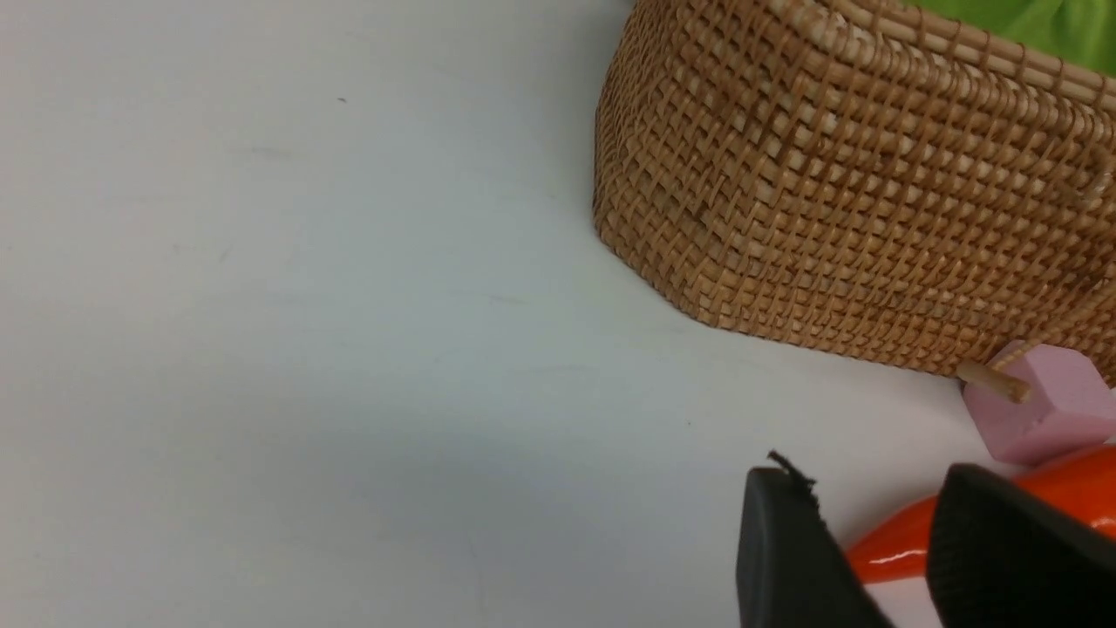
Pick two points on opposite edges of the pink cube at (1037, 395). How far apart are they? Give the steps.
Actual span ≈ 3.9 cm
Endpoints: (1018, 358), (1066, 452)
Span in the image = √((1066 − 1018)² + (452 − 358)²) = 106 px
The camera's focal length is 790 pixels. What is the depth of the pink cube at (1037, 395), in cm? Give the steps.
Depth = focal length × actual span ÷ span in the image = 790 × 3.9 ÷ 106 = 29.1 cm
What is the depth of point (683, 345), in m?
0.301
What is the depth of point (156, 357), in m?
0.231
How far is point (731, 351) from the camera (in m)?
0.307
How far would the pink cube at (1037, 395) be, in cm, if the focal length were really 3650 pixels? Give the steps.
Depth = focal length × actual span ÷ span in the image = 3650 × 3.9 ÷ 106 = 134.3 cm
